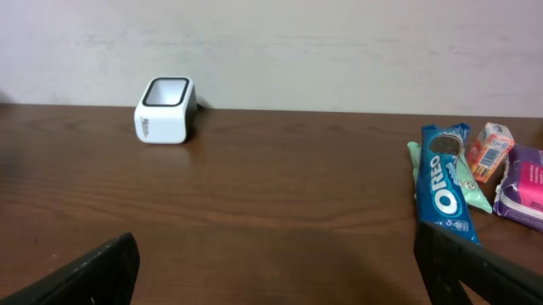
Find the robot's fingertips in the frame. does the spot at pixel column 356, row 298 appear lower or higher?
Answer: Lower
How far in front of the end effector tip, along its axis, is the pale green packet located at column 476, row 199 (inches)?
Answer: 8.3 in
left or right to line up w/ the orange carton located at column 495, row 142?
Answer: Right
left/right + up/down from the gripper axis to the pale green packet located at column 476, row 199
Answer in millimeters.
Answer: Right 253 mm / down 122 mm
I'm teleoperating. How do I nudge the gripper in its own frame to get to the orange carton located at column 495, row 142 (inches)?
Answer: Right 12.1 in / down 2.9 in / forward 10.8 in
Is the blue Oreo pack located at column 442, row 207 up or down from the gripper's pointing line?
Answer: Down
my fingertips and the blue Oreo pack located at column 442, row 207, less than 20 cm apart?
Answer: No
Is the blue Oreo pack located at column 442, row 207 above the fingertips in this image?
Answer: Yes
